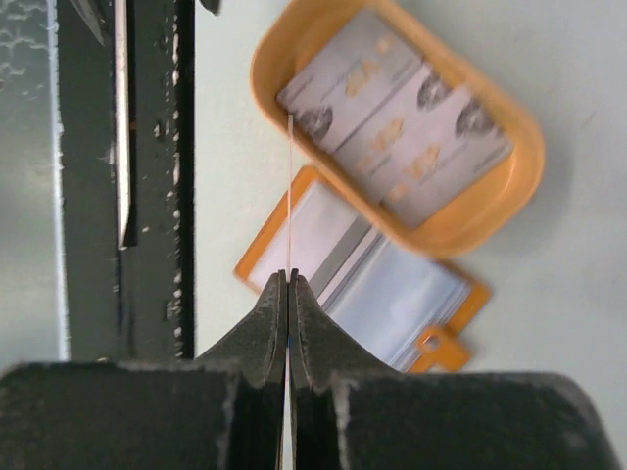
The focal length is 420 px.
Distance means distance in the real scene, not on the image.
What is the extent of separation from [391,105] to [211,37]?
6.04 inches

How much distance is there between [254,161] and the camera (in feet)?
1.069

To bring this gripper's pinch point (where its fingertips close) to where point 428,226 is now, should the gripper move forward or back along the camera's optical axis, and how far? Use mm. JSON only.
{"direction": "forward", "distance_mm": 143}

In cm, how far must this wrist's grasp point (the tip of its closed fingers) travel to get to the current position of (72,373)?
11.8

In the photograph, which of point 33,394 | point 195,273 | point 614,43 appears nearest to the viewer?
point 33,394

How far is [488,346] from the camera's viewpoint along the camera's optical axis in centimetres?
29.5

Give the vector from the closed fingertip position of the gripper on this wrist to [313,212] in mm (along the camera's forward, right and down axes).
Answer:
(160, 9, -33)

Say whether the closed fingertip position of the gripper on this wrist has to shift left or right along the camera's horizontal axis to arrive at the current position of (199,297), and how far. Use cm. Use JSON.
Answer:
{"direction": "left", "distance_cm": 8.6}

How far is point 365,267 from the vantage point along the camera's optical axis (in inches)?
11.78

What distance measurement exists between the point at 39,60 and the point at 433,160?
34.8 cm

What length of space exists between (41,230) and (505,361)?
400 millimetres

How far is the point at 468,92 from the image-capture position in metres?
0.275

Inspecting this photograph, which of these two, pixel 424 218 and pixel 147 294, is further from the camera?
pixel 147 294

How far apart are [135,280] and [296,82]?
0.697ft

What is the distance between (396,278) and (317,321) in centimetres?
20.3

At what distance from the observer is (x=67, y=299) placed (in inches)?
14.69

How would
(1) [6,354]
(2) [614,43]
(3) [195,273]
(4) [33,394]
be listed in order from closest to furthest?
1. (4) [33,394]
2. (2) [614,43]
3. (3) [195,273]
4. (1) [6,354]

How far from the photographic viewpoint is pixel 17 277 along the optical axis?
0.387 metres

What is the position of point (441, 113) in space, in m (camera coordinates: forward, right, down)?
(0.281, 0.083, -0.080)

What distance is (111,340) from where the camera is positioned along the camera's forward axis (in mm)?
365

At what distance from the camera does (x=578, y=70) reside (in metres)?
0.270

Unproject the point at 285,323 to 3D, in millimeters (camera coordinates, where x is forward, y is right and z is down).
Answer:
(98, -7, 21)

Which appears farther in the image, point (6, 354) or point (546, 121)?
point (6, 354)

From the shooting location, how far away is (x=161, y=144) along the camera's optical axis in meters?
0.342

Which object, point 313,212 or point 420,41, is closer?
point 420,41

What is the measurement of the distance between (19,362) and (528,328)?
449 mm

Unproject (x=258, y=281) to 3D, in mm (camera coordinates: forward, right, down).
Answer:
(329, -44, 36)
